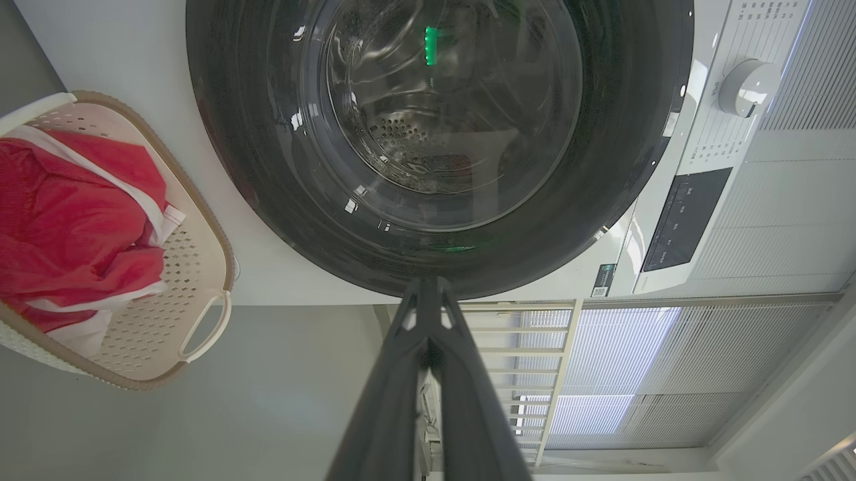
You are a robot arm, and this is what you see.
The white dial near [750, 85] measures 52mm across.
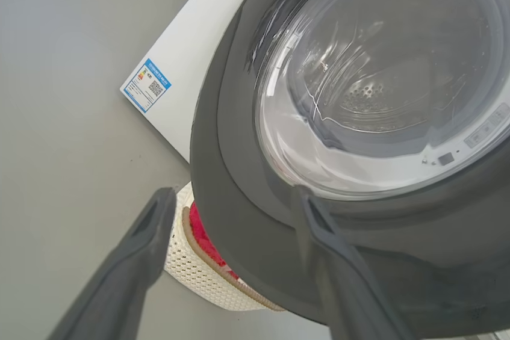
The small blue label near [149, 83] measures 68mm across.
